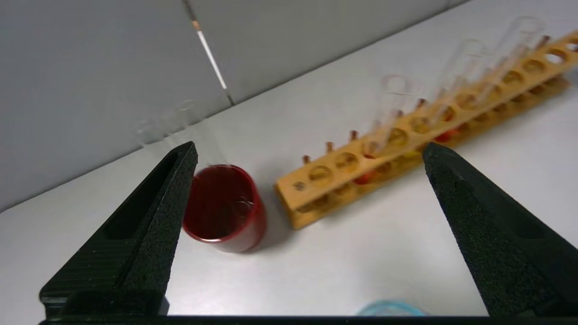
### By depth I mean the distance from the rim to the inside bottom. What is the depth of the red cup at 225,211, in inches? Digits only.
3.3

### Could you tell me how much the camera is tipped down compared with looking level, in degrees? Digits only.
62

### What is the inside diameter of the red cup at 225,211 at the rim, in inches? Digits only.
2.9

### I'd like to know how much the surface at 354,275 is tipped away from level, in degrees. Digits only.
0

